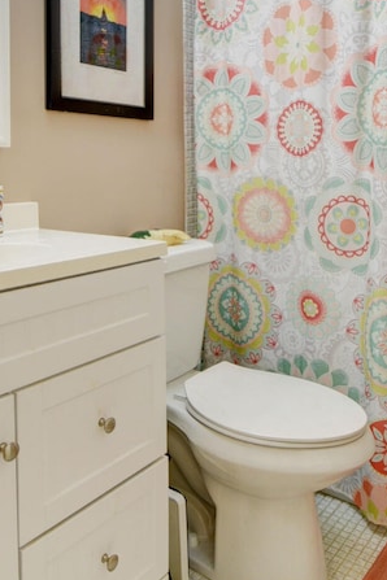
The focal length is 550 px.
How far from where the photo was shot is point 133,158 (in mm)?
1773

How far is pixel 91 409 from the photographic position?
1103 mm

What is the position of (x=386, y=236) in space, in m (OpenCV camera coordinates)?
(0.56, -0.16, 1.56)

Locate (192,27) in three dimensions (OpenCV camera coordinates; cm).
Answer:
(0, -96, 186)

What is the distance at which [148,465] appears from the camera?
4.16ft

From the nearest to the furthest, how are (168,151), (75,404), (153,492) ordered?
(75,404)
(153,492)
(168,151)

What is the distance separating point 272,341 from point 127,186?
0.71m

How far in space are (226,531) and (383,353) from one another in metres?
0.64

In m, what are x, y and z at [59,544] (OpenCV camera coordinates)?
(-0.23, 0.43, 1.09)

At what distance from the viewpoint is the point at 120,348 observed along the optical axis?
3.73 feet

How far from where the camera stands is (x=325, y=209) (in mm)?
1671

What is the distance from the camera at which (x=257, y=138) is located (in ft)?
5.77

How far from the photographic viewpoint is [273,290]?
185cm

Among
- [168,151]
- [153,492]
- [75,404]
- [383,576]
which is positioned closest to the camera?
[75,404]

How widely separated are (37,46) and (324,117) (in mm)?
872

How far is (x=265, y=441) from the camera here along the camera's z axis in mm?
1323

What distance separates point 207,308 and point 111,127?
0.67 meters

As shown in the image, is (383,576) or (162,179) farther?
(162,179)

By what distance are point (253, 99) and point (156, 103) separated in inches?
13.4

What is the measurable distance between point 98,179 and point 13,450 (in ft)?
3.00

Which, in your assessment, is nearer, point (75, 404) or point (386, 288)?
point (75, 404)

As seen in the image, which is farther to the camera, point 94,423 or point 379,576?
point 379,576

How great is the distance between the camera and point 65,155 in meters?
1.57
